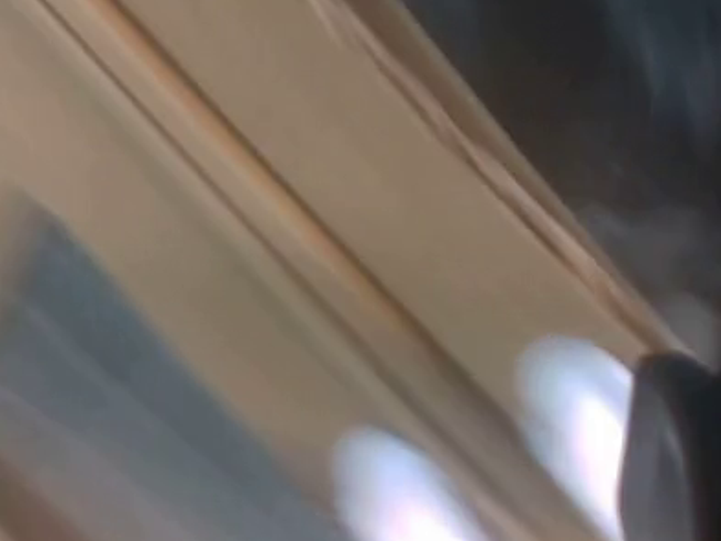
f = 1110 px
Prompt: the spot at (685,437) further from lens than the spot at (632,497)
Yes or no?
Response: No.

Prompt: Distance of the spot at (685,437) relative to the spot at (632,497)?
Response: 2.9 cm.

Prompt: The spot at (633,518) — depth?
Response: 11.6 cm.

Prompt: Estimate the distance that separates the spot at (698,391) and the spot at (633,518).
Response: 2.1 cm.

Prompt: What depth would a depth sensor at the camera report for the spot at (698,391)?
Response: 10.1 cm.

